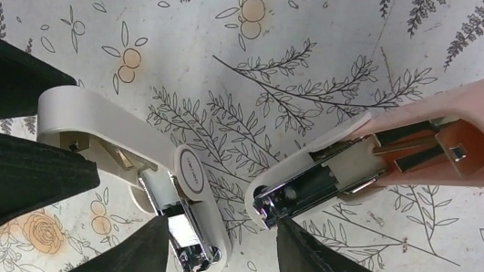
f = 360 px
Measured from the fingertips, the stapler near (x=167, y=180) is 1.3 in away.
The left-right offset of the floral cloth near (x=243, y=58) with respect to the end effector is 0.4 in right.
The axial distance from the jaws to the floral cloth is 2.3 in.
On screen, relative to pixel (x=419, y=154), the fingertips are lower.
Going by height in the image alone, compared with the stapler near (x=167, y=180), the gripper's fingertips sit lower.
